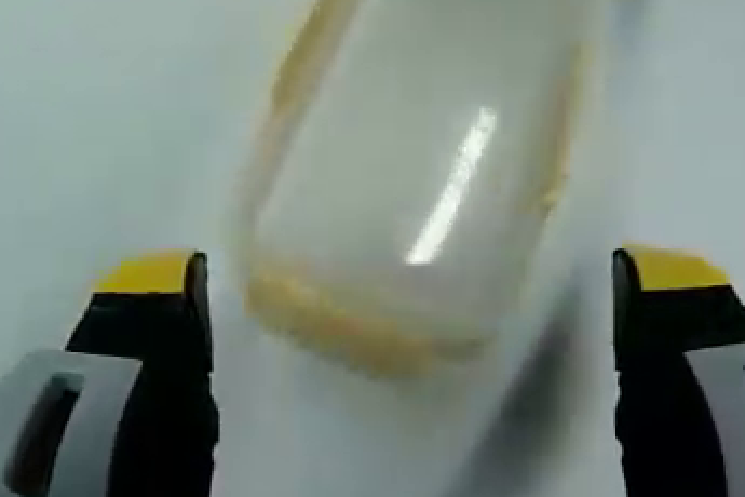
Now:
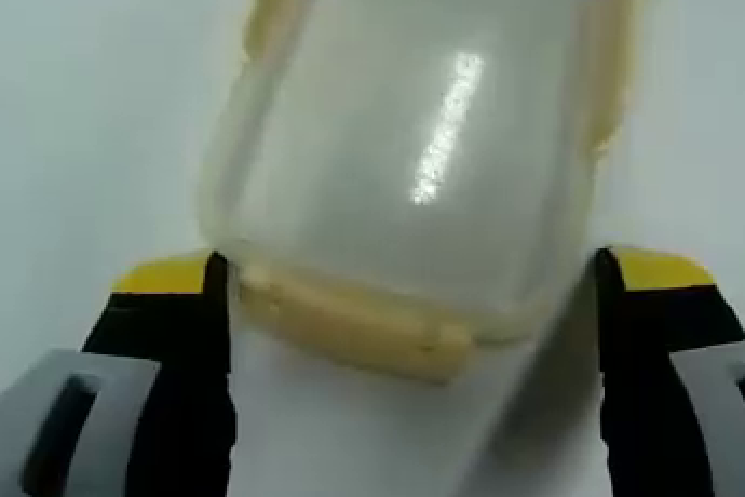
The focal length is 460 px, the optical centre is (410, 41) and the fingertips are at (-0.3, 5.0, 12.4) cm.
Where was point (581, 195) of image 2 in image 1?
[531, 237]
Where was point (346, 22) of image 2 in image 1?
[356, 84]
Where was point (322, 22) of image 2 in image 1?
[337, 83]
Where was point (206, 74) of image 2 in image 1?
[231, 110]
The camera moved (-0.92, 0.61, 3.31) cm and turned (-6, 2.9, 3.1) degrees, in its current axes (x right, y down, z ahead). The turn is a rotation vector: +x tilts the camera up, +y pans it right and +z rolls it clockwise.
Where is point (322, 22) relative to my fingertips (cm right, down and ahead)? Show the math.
Match in image 1: (337, 83)
Lens distortion: too large to triangulate
Estimated depth ≈ 15.3 cm
Right of the camera = (x - centre x) * depth / focal length = (322 - 410) * 15.3 / 460 = -2.9 cm
Down from the camera = (y - centre y) * depth / focal length = (22 - 41) * 15.3 / 460 = -0.6 cm
Offset = (right, down, depth) - fingertips = (-2.9, -0.6, 15.3) - (-0.3, 5.0, 12.4) = (-2.6, -5.6, 2.9) cm
Would closing now pinch that exact spot? no
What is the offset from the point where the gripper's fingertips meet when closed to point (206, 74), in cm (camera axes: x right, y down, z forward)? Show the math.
Match in image 1: (231, 110)
Lens distortion: too large to triangulate
Estimated depth ≈ 14.7 cm
Right of the camera ≈ -7.0 cm
Down from the camera ≈ 1.2 cm
Offset = (right, down, depth) - fingertips = (-7.0, 1.2, 14.7) - (-0.3, 5.0, 12.4) = (-6.7, -3.8, 2.3) cm
Would closing now pinch that exact spot? no
